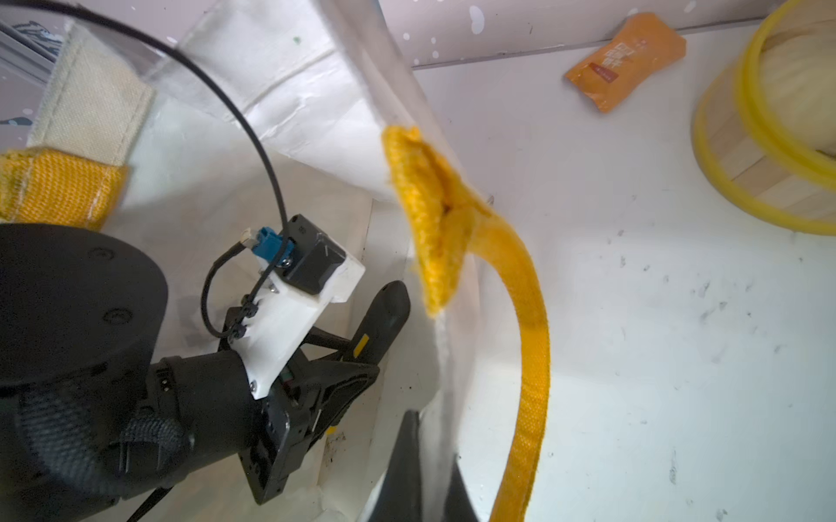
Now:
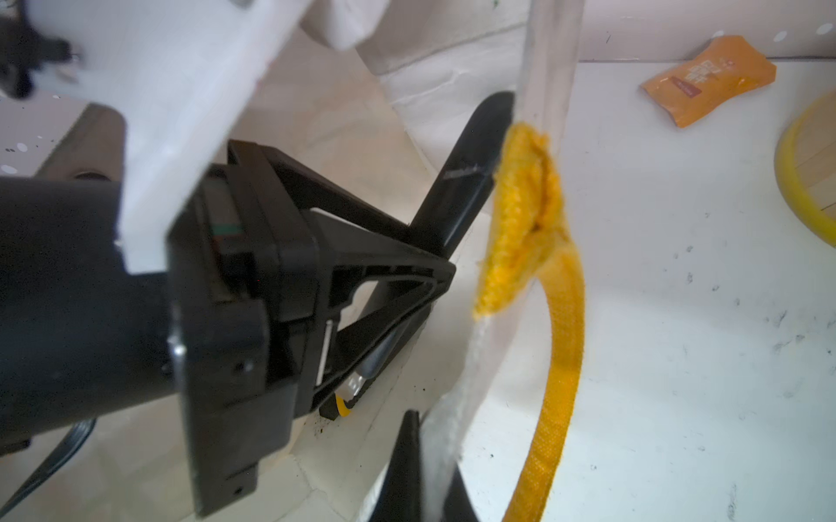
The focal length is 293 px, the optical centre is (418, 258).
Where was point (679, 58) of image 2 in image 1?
[601, 40]
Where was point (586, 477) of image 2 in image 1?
[545, 464]
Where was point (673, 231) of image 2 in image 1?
[605, 218]
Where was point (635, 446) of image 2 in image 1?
[586, 428]
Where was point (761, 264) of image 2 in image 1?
[685, 239]
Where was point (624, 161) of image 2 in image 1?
[555, 154]
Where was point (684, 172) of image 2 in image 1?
[610, 157]
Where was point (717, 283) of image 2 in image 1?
[647, 263]
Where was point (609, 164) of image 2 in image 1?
[542, 159]
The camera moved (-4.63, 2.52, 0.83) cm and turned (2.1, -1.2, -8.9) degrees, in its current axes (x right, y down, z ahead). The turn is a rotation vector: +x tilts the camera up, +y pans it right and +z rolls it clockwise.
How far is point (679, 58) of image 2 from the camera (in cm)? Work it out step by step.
Match in image 1: (601, 40)
Lens distortion: small, but non-square pixels can throw off triangulation
Depth by eye ≈ 31.3 cm
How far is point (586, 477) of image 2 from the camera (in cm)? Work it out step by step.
Match in image 1: (545, 464)
Lens distortion: small, but non-square pixels can throw off triangulation
Depth by eye ≈ 22.5 cm
